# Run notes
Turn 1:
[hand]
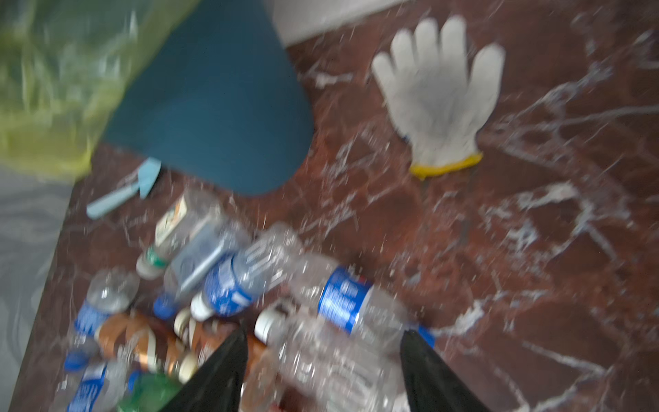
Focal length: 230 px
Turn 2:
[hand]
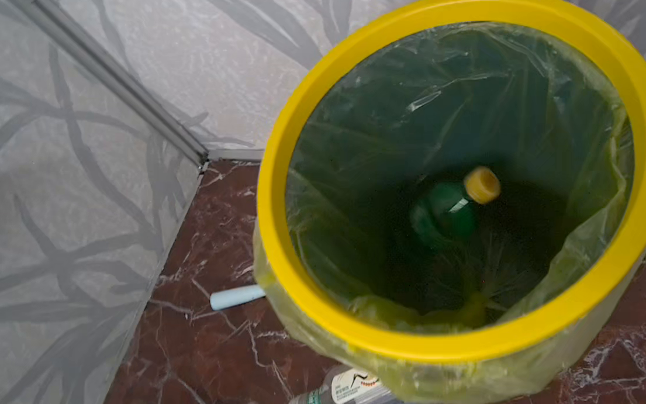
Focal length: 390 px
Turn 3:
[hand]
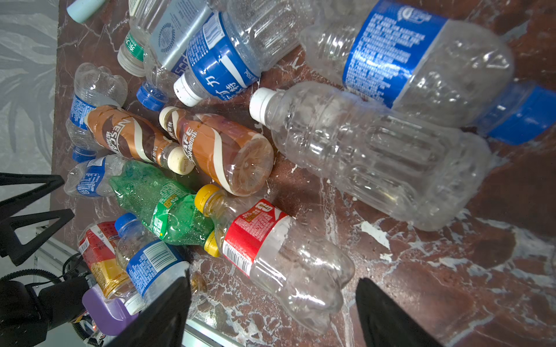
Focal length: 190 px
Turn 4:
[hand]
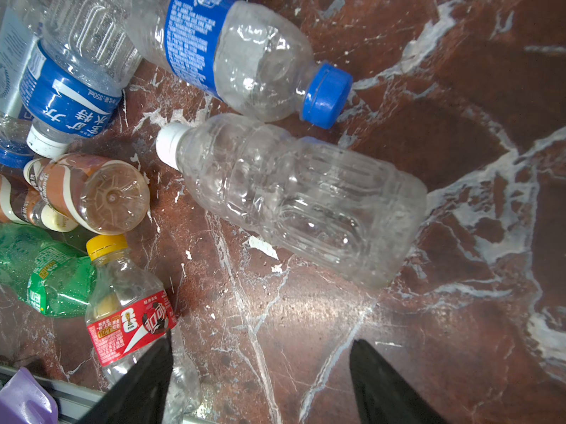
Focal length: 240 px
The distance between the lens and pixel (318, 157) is 12 cm.
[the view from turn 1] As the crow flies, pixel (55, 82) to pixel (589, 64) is 47 cm.
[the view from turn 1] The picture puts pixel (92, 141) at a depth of 15 cm.
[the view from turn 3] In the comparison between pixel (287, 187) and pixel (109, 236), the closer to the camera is pixel (287, 187).
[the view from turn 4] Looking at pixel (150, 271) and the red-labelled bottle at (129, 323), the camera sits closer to the red-labelled bottle at (129, 323).
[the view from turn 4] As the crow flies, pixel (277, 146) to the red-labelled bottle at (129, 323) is 17 cm.
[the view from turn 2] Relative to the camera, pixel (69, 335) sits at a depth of 71 cm.
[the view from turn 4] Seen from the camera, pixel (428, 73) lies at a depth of 15 cm.
